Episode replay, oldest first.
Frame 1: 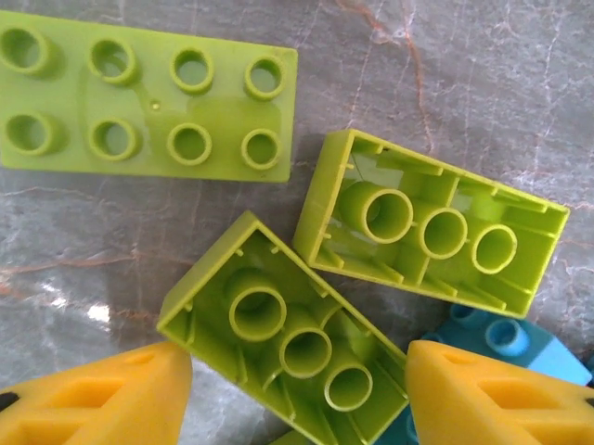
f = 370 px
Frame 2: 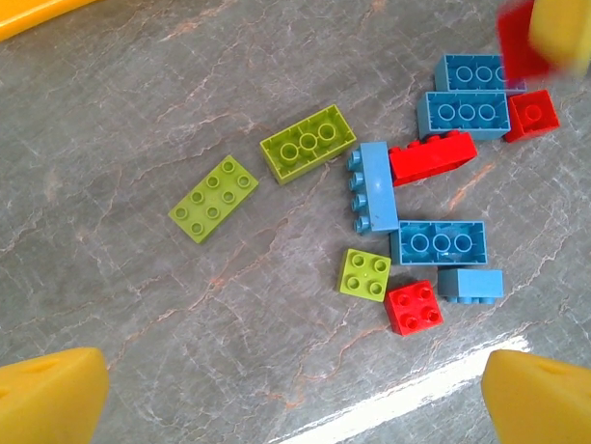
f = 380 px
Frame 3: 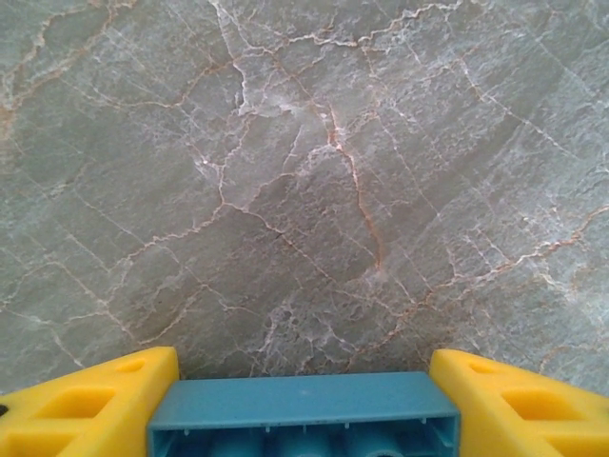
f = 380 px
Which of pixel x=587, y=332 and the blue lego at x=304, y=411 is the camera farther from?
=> pixel x=587, y=332
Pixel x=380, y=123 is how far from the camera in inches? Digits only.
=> 3.8
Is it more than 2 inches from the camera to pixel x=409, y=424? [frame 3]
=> Yes
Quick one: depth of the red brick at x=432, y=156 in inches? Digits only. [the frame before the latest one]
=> 10.7
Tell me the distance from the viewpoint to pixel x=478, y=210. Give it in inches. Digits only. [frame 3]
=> 3.9
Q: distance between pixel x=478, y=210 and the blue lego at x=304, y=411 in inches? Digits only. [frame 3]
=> 2.6
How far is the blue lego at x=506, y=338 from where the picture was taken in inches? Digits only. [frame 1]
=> 3.8
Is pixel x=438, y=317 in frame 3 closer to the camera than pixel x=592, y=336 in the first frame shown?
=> Yes
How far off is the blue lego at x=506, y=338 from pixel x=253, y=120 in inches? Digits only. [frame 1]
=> 3.4
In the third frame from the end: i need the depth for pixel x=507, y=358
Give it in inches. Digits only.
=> 3.7
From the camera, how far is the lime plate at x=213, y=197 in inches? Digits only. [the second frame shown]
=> 10.9
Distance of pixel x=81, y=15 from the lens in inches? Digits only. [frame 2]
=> 12.0
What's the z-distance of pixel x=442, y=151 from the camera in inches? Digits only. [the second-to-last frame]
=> 10.8
